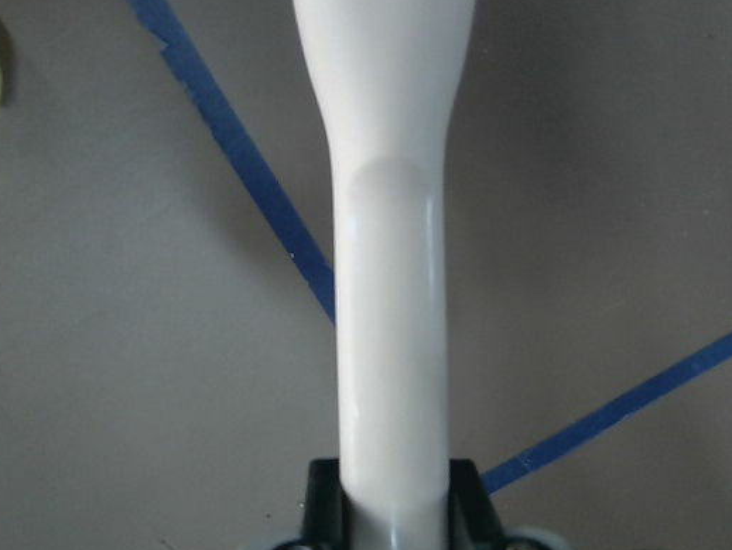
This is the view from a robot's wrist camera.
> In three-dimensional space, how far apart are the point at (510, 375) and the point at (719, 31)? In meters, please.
0.134 meters.
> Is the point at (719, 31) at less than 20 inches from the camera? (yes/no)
Yes.
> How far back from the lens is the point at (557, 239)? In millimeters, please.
227 millimeters.
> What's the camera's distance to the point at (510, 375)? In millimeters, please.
240 millimeters.
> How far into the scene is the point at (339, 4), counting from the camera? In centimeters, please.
12.2 centimeters.
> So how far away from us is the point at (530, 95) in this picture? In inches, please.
8.3 inches.
